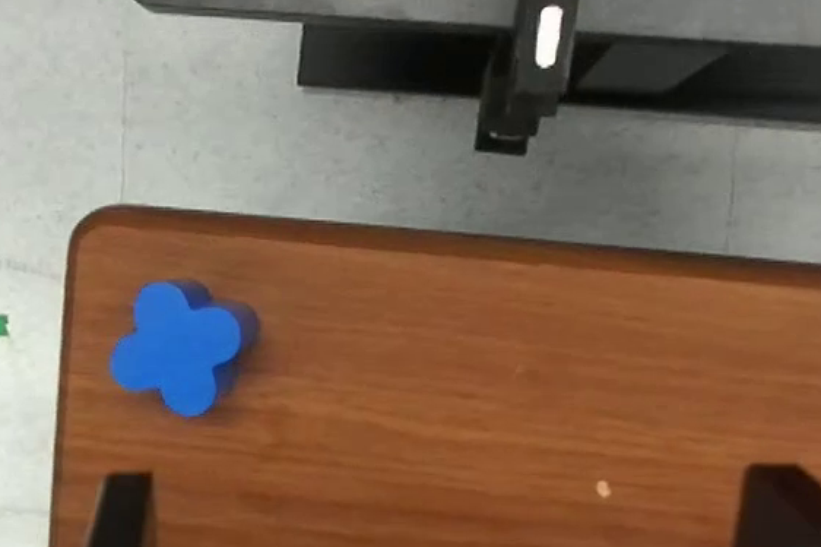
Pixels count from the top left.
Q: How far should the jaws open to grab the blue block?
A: Edge to edge, the blue block spans 4 cm.
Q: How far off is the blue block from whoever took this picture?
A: The blue block lies at roughly 34 cm from the camera.
